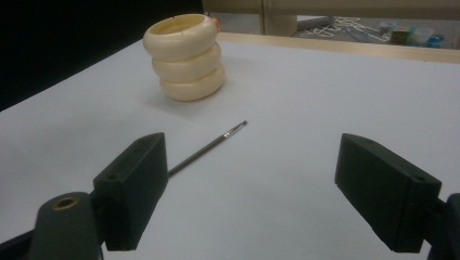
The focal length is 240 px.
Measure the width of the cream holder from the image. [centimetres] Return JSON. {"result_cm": 9.5}
